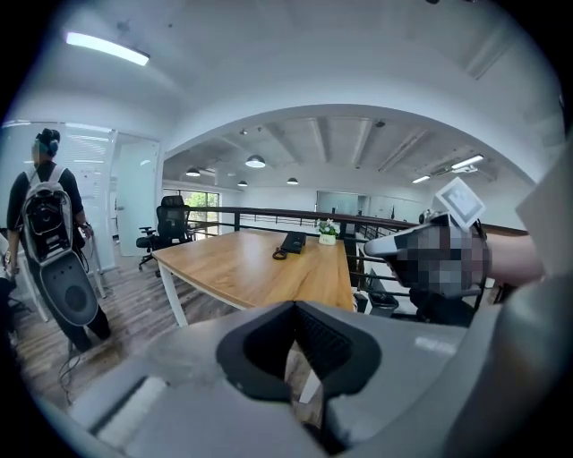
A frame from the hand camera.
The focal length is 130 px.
When the spot at pixel <216, 316> and the spot at pixel <281, 202> are compared by distance to the camera, the closer is the spot at pixel <216, 316>.
In this image, the depth of the spot at pixel <286, 257> is roughly seventy centimetres.
Going straight from the spot at pixel <345, 177> to the spot at pixel <182, 297> covers six hundred ninety centimetres.
The depth of the spot at pixel <182, 297> is one hundred twenty-one centimetres.
The estimated depth of the spot at pixel <345, 177> from the camera is five hundred ninety-two centimetres.
The estimated depth of the spot at pixel <260, 204> from the camera is seven hundred eleven centimetres.
The spot at pixel <345, 174> sits five hundred eighty-nine centimetres from the camera.
Measured in 3D, the distance from the spot at pixel <260, 204> to the spot at pixel <216, 316> is six hundred fifty-two centimetres.
